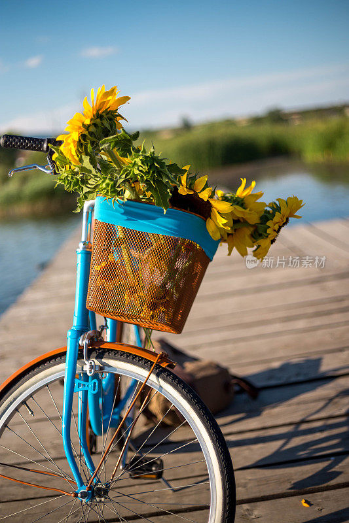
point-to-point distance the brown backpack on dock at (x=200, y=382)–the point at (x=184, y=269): 0.79 m
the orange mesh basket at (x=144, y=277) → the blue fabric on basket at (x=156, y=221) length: 0.12 m
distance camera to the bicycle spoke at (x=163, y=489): 1.74 m
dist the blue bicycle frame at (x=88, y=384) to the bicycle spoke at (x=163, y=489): 0.36 m
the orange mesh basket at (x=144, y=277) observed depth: 1.48 m
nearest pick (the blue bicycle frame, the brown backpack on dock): the blue bicycle frame
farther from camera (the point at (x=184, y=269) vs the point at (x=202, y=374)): the point at (x=202, y=374)
